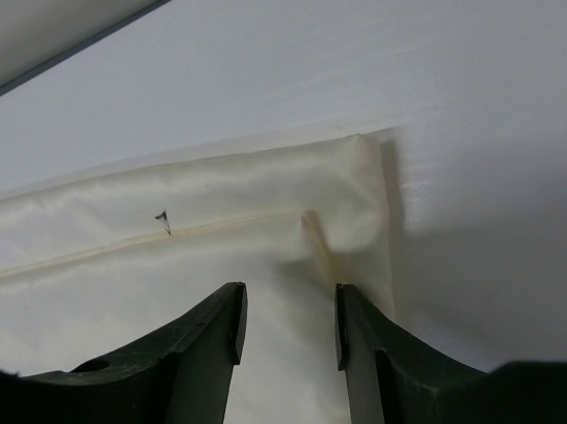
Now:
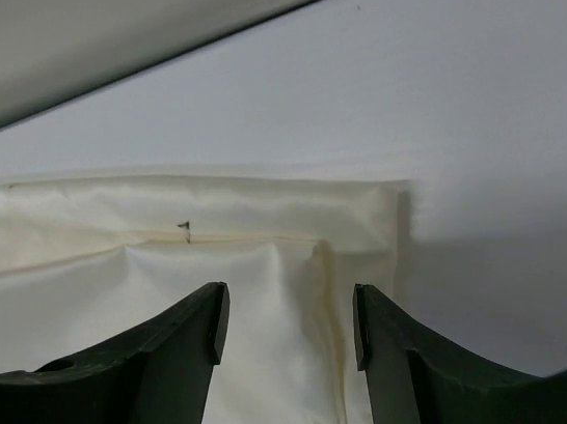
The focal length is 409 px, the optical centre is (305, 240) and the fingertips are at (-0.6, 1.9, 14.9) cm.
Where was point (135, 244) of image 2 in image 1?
[115, 243]
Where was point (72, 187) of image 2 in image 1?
[47, 195]
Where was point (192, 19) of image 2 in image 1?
out of view
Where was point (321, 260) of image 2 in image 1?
[312, 234]
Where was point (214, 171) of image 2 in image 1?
[186, 154]
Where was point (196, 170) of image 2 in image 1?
[168, 155]
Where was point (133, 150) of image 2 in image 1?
[103, 144]
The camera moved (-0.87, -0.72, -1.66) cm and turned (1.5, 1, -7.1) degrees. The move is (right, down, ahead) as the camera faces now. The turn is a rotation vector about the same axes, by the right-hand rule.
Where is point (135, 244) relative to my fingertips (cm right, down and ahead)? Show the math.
In image 1: (115, 243)
Lens distortion: small
Without the rotation = (115, 243) rotated by (-1.5, -1, 7.1) degrees = (107, 230)
Parallax in x = 107 - 135 = -28 px
Pixels from centre = 107 - 305 = -198 px
Depth = (focal length * move right - pixels from centre * move ahead) / parallax = (409 * (-0.87) - (-198) * (-1.66)) / (-28) = (-355.83 - 328.68) / (-28) = -684.51 / (-28) = 24.4 cm
Right of the camera = (x - centre x) * depth / focal length = (135 - 305) * 24.4 / 409 = -10.1 cm
Down from the camera = (y - centre y) * depth / focal length = (244 - 240) * 24.4 / 409 = 0.2 cm
Offset = (right, down, depth) - fingertips = (-10.1, 0.2, 24.4) - (-0.6, 1.9, 14.9) = (-9.5, -1.7, 9.5) cm
Between the fingers? no
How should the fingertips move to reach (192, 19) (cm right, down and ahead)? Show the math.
In image 1: out of view, so can't triangulate
Depth ≈ 21.1 cm
Right of the camera ≈ -5.9 cm
Down from the camera ≈ -11.6 cm
Offset = (right, down, depth) - fingertips = (-5.9, -11.6, 21.1) - (-0.6, 1.9, 14.9) = (-5.3, -13.5, 6.2) cm
Between the fingers? no
